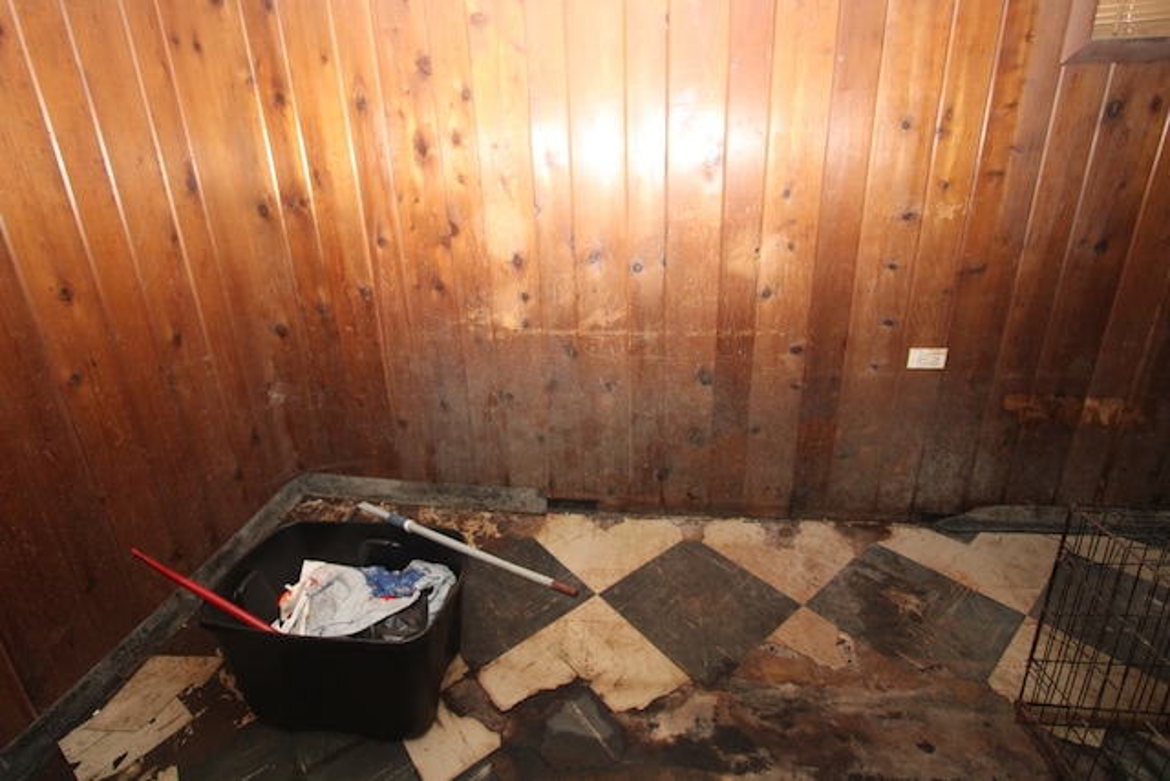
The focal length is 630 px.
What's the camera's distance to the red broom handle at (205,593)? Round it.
97 cm
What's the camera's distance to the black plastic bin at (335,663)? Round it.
94 cm
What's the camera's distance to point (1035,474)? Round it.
143 cm
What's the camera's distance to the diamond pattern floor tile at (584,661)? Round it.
115 cm
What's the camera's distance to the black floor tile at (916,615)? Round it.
123 cm
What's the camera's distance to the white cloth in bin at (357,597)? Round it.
113 cm
